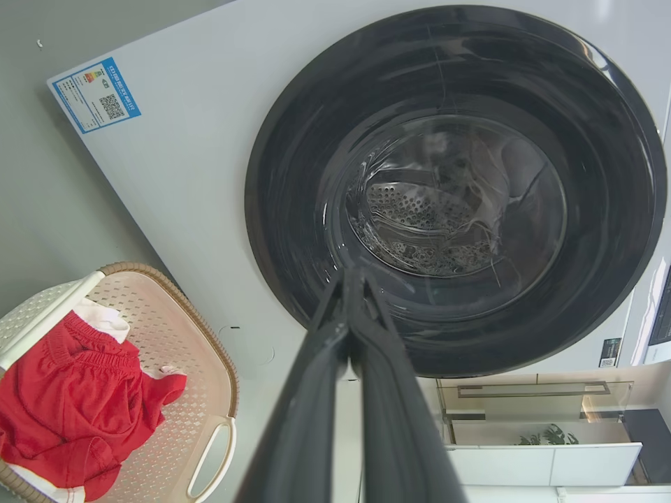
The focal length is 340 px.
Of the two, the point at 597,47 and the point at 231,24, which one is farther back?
The point at 231,24 is the more distant one.
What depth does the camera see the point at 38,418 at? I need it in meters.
It's about 0.351 m away.
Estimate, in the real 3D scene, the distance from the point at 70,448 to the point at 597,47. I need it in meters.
I'd say 0.699 m.
